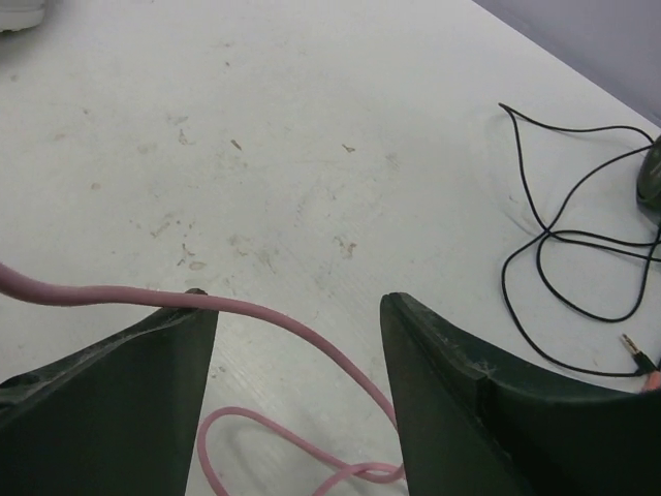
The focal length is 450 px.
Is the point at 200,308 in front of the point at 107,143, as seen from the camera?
yes
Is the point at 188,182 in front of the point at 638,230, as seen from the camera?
yes
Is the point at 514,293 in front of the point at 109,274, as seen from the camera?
no
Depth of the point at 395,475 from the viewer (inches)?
approximately 10.0 inches
